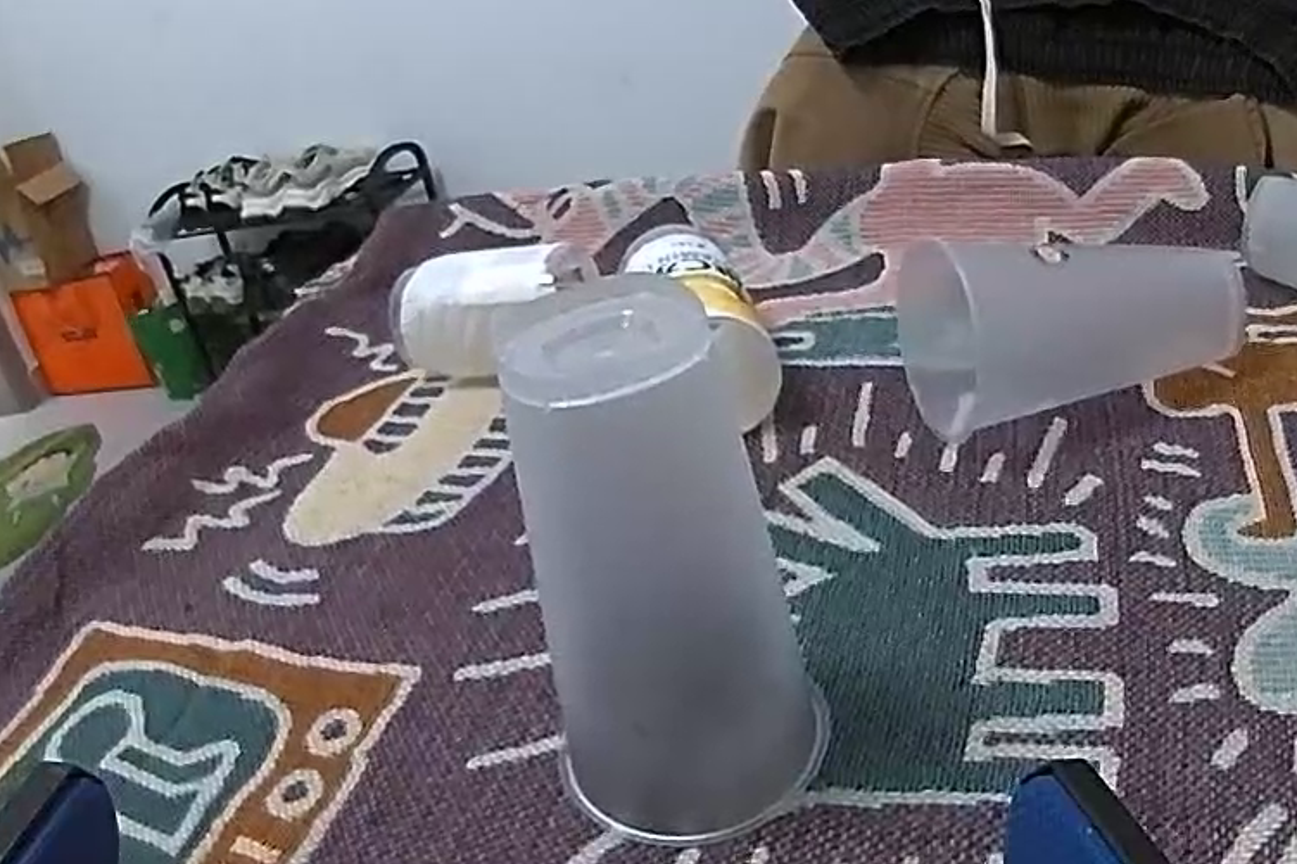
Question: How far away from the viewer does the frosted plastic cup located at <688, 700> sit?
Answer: 28.0cm.

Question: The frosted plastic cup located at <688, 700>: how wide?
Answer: 6.2cm.

